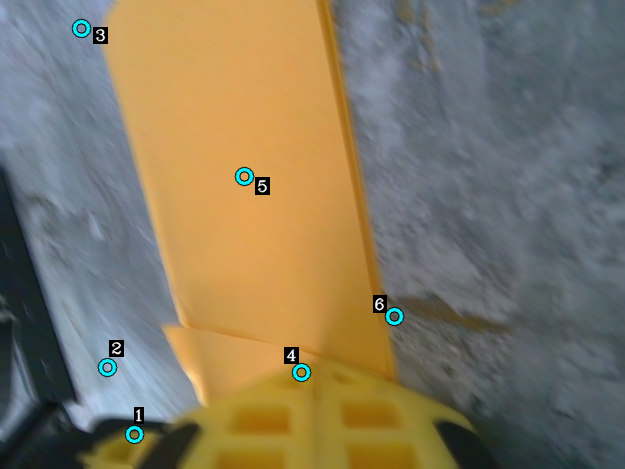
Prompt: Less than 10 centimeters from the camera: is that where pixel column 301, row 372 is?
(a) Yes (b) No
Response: a

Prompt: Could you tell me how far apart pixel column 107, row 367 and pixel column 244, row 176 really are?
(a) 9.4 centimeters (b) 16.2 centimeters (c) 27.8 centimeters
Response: c

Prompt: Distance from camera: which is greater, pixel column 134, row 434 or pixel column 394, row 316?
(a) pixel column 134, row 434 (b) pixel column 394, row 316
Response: a

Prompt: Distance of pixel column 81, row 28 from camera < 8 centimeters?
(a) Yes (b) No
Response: b

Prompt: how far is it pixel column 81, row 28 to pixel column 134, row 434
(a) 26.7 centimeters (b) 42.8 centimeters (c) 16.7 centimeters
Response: c

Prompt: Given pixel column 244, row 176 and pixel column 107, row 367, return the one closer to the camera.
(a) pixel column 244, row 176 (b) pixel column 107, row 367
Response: a

